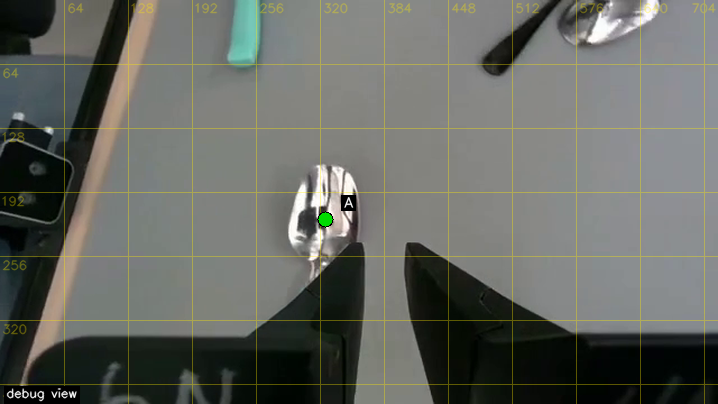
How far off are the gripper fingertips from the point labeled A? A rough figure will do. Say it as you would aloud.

One hundred four millimetres

